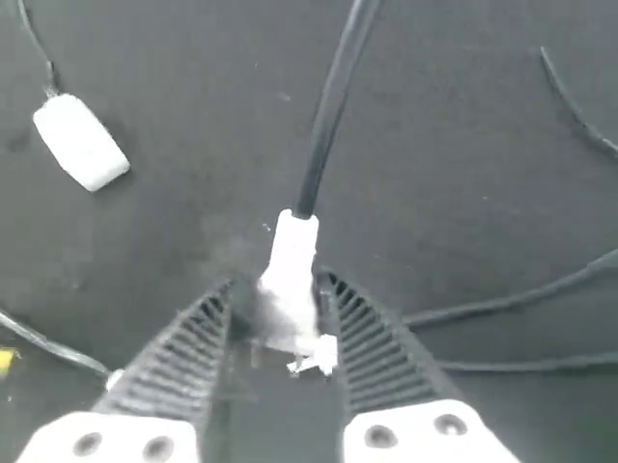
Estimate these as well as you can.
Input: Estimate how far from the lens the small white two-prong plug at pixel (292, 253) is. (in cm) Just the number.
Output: 12.4
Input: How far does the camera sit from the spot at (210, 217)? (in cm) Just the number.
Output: 24.5
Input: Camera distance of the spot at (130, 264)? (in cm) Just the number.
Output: 23.8
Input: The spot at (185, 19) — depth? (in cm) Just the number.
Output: 30.0
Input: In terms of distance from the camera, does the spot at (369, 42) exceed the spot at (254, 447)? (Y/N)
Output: Y
